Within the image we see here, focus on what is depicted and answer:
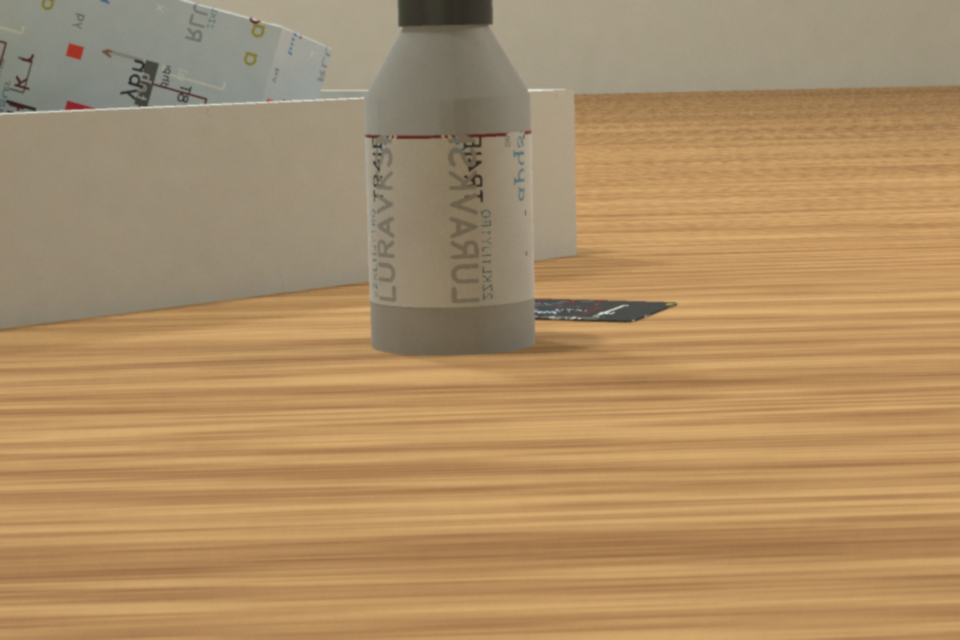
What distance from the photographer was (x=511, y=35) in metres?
4.262

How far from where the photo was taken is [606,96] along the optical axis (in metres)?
4.041

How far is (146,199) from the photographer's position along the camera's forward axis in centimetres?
79.0

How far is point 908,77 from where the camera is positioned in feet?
14.133

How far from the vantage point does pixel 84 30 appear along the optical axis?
0.900 meters

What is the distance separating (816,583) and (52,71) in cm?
60.4

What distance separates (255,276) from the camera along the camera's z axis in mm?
831

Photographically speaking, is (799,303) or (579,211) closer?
(799,303)

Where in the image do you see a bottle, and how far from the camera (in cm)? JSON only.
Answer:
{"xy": [449, 188], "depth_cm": 65.1}

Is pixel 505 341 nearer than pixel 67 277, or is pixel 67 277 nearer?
pixel 505 341

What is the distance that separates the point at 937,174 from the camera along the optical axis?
1.487 metres

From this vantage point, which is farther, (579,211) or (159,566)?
(579,211)

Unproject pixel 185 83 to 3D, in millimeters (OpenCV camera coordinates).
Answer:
(-123, -99, 888)

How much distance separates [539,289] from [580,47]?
3.484 meters

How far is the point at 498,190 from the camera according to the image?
0.656 metres

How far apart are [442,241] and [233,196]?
0.188 meters

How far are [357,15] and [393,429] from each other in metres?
3.772

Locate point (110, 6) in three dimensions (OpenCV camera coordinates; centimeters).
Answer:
(-15.6, -13.2, 89.7)
